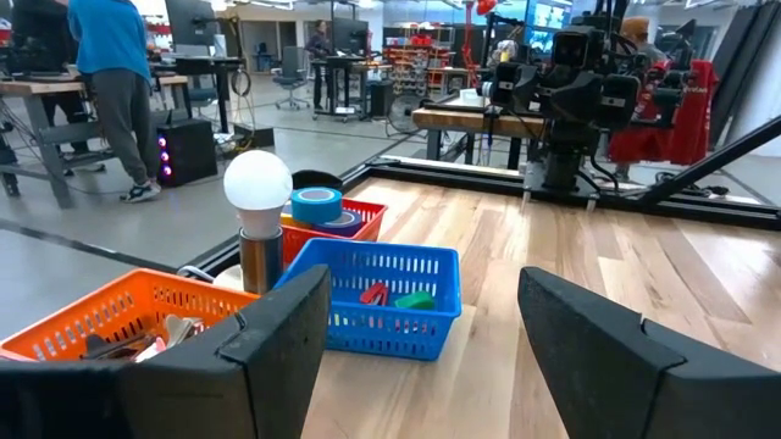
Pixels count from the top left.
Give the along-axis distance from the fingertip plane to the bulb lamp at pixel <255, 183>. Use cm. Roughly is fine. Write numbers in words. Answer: twenty-three centimetres
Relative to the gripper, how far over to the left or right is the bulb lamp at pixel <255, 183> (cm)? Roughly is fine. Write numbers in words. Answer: left thirteen centimetres
